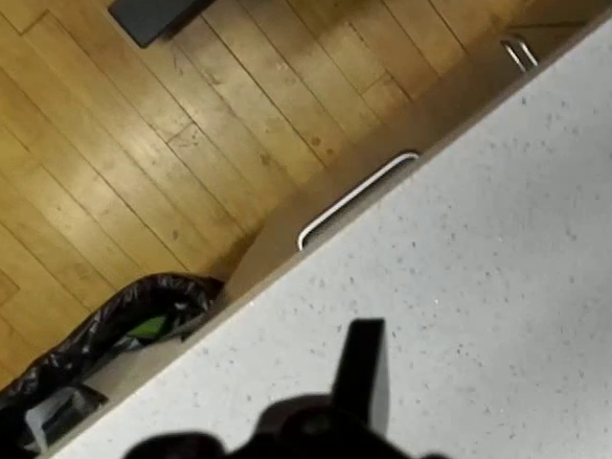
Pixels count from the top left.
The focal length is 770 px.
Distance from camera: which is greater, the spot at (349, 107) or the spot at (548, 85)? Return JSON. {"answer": "spot at (349, 107)"}
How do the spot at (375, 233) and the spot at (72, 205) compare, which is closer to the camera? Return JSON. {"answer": "spot at (375, 233)"}
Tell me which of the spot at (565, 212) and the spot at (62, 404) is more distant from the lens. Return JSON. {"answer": "spot at (62, 404)"}
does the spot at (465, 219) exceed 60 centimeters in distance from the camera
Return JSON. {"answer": false}
